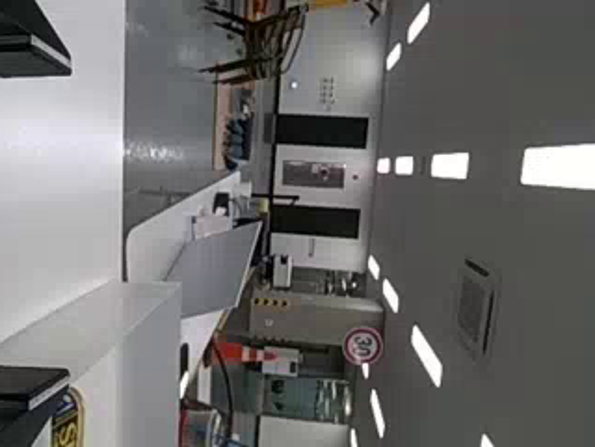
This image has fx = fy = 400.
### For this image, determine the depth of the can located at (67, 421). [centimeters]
38.7 cm

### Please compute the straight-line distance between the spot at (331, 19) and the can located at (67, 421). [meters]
9.658 m

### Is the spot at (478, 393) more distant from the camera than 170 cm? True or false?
true

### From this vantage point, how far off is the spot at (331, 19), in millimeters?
8799 mm

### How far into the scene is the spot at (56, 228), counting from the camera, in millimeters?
364 mm

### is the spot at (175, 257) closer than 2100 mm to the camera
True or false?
true

